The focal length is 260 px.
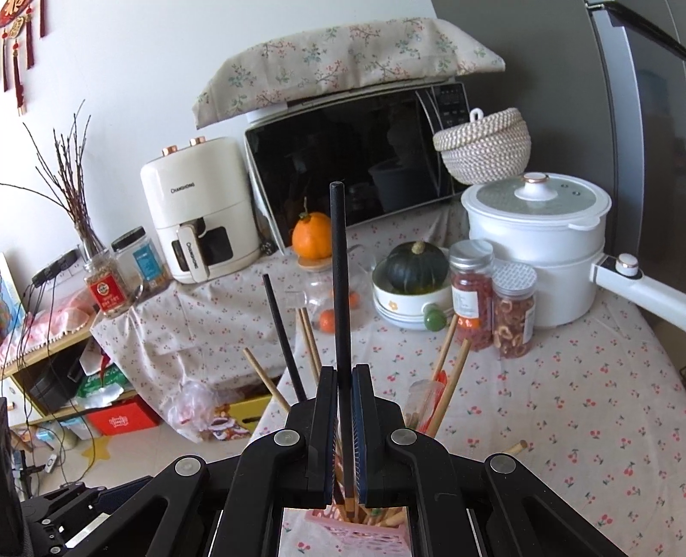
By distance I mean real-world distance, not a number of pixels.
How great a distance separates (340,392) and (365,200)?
55.0 centimetres

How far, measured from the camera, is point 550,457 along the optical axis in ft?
0.83

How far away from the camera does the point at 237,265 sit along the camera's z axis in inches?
26.36

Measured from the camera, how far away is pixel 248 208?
26.52 inches

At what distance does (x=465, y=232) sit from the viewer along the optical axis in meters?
0.72

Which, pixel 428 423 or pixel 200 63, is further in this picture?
pixel 200 63

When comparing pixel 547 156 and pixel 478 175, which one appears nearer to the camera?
pixel 478 175

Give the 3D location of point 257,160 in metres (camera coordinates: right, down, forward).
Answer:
(-0.158, -0.231, 0.529)

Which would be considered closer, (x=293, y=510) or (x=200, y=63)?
(x=293, y=510)

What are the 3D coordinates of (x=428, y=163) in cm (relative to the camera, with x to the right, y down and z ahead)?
(17.5, -26.3, 61.5)

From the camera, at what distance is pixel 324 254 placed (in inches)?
19.66

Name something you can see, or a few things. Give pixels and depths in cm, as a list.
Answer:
- holder [356, 527]: 17.9 cm

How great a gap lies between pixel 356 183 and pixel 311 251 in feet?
0.65

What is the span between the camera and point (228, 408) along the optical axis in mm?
709

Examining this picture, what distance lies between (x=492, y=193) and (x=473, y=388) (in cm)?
29.2

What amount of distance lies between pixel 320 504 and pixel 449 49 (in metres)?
0.70

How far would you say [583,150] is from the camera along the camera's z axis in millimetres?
477

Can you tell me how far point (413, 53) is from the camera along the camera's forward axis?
18.57 inches
